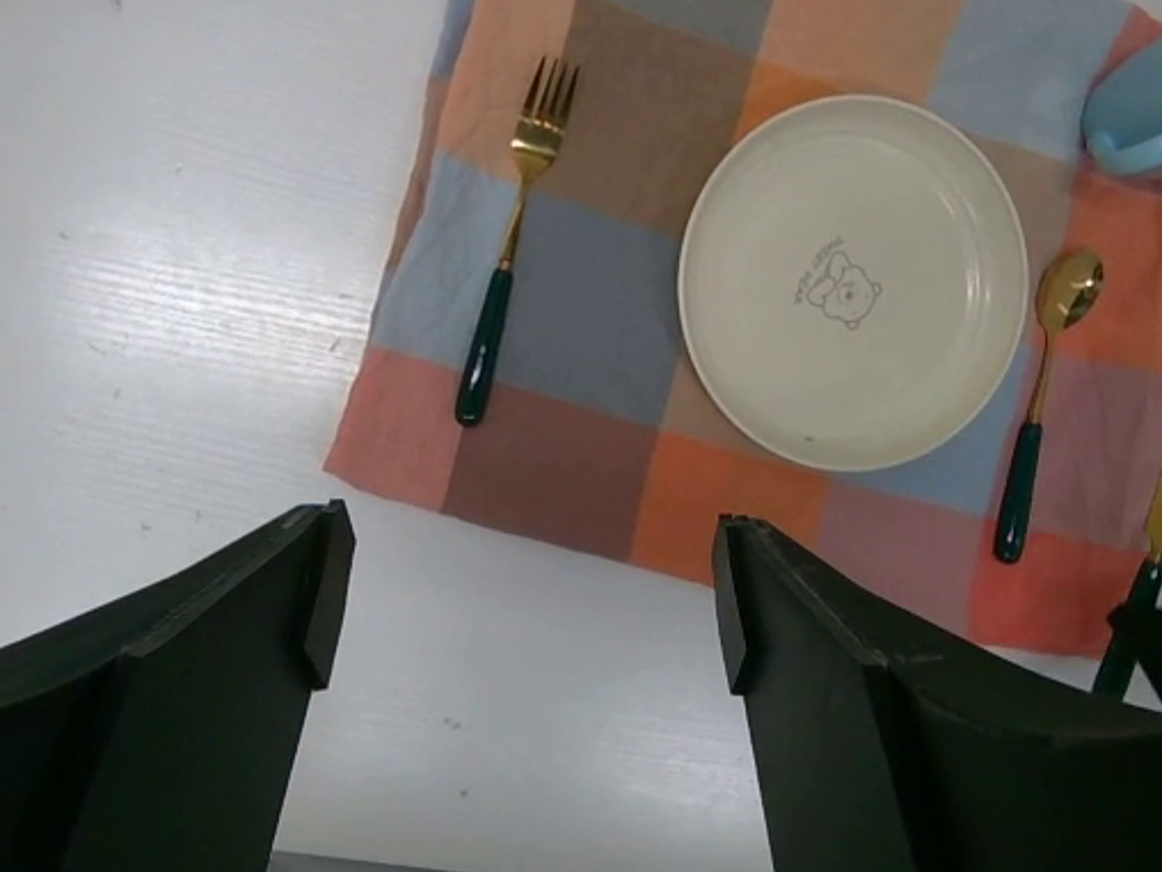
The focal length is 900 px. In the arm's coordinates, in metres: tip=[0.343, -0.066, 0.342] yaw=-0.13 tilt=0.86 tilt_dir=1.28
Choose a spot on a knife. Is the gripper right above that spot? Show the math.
Knife: at (1115, 674)
Spot straight below the gripper: (443, 442)
Offset right in the picture ≈ 0.337 m
Offset up in the picture ≈ -0.115 m
Picture right, in the arm's axes = (cos(yaw), sin(yaw)) = (cos(-0.13), sin(-0.13)) = (0.992, -0.130)
Picture up, in the arm's axes = (-sin(yaw), cos(yaw)) = (0.130, 0.992)
Move = offset right × picture right + offset up × picture up = 0.337 × (0.992, -0.130) + (-0.115) × (0.130, 0.992) = (0.319, -0.158) m
Target = tip + move = (0.343, -0.066) + (0.319, -0.158) = (0.662, -0.224) m
Length of the move = √(0.319² + (-0.158)²) = 0.356 m
Lined up (within 0.02 m)? 0.356 ≥ 0.02, so no
